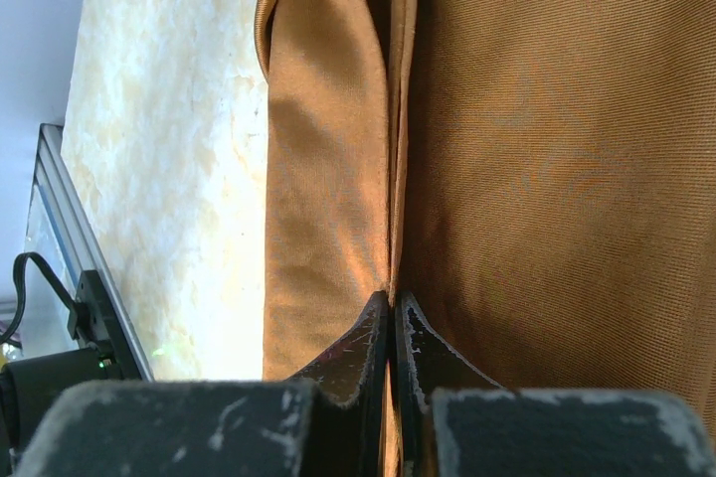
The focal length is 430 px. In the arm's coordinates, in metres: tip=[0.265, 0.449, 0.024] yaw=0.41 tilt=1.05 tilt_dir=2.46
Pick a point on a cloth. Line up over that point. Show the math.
Cloth: at (582, 148)
Spot straight below the gripper: (403, 299)
Error right in the image ≈ 0.062 m
Error up in the image ≈ 0.044 m
Image right, in the arm's axes = (cos(yaw), sin(yaw)) = (cos(0.41), sin(0.41)) = (0.917, 0.399)
Image up, in the arm's axes = (-sin(yaw), cos(yaw)) = (-0.399, 0.917)
Move = error right · image right + error up · image up = 0.062 · (0.917, 0.399) + 0.044 · (-0.399, 0.917) = (0.039, 0.065) m
New position = tip + move = (0.265, 0.449) + (0.039, 0.065) = (0.304, 0.514) m
Distance to move = √(0.039² + 0.065²) = 0.076 m
Lined up already (within 0.02 m)? 0.076 ≥ 0.02, so no
